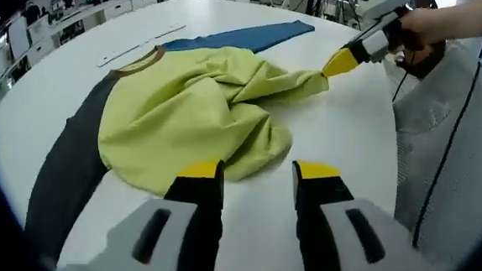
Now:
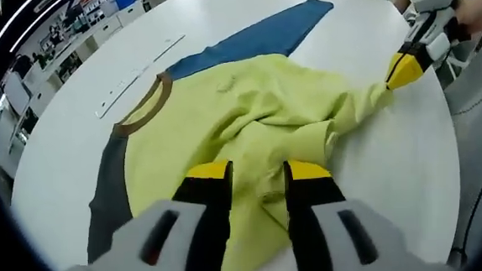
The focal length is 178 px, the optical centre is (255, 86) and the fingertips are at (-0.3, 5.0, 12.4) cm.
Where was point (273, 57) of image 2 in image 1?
[243, 50]
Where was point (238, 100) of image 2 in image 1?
[205, 66]
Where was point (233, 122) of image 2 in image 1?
[196, 77]
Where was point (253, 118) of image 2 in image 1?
[209, 76]
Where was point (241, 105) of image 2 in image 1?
[205, 69]
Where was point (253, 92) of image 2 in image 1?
[217, 64]
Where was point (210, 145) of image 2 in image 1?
[175, 88]
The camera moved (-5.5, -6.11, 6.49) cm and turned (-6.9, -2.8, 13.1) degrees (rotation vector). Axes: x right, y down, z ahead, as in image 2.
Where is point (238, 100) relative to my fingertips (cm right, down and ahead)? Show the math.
Same point in image 1: (205, 66)
Lens distortion: small
Corrected for the turn = (205, 66) rotated by (6.9, 2.8, -13.1) degrees = (208, 56)
Parallax in y = 56 - 100 = -44 px
Pixels from centre = 56 - 86 = -30 px
Depth = (focal length * move down - pixels from centre * move ahead) / parallax = (178 * (-6.11) - (-30) * 6.49) / (-44) = (-1087.58 - (-194.7)) / (-44) = -892.88 / (-44) = 20.3 cm
Right of the camera = (x - centre x) * depth / focal length = (238 - 255) * 20.3 / 178 = -1.9 cm
Down from the camera = (y - centre y) * depth / focal length = (100 - 86) * 20.3 / 178 = 1.6 cm
Offset = (right, down, depth) - fingertips = (-1.9, 1.6, 20.3) - (-0.3, 5.0, 12.4) = (-1.6, -3.4, 7.9) cm
Between the fingers? no
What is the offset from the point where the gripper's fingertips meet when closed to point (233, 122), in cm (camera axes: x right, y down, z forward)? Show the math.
Same point in image 1: (196, 77)
Lens distortion: small
Corrected for the turn = (196, 77) rotated by (6.9, 2.8, -13.1) degrees = (202, 68)
Parallax in y = 68 - 122 = -54 px
Pixels from centre = 68 - 86 = -18 px
Depth = (focal length * move down - pixels from centre * move ahead) / parallax = (178 * (-6.11) - (-18) * 6.49) / (-54) = (-1087.58 - (-116.82)) / (-54) = -970.76 / (-54) = 18.0 cm
Right of the camera = (x - centre x) * depth / focal length = (233 - 255) * 18.0 / 178 = -2.2 cm
Down from the camera = (y - centre y) * depth / focal length = (122 - 86) * 18.0 / 178 = 3.6 cm
Offset = (right, down, depth) - fingertips = (-2.2, 3.6, 18.0) - (-0.3, 5.0, 12.4) = (-1.9, -1.4, 5.6) cm
Between the fingers? no
